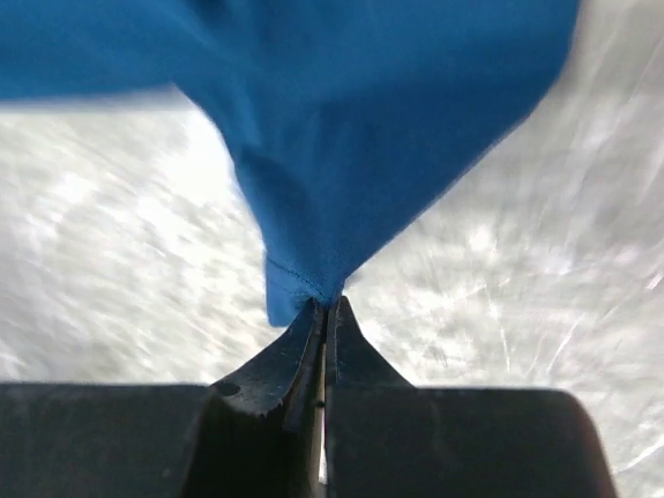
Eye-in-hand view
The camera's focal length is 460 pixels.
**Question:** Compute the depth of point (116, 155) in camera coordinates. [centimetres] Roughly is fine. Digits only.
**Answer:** 32

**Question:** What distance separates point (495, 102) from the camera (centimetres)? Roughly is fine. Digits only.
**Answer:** 21

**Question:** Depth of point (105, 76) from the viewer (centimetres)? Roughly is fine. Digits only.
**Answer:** 29

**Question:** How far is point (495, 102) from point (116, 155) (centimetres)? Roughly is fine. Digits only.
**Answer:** 26

